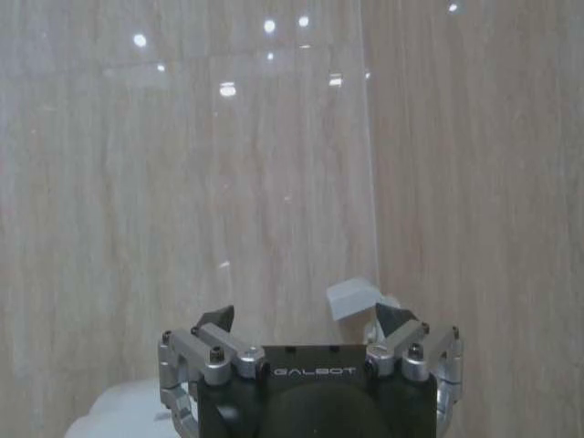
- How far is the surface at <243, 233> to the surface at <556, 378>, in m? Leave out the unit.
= 0.631
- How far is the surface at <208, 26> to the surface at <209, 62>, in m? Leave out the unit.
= 0.069
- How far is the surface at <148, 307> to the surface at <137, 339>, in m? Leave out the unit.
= 0.068
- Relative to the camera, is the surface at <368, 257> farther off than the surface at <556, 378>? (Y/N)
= Y.
